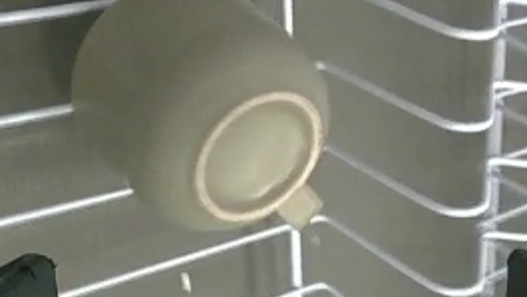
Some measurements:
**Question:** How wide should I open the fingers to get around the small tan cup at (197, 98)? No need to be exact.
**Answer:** 2 inches.

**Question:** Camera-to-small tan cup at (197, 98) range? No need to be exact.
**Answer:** 8 inches.

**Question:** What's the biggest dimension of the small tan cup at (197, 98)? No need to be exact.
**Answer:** 3 inches.

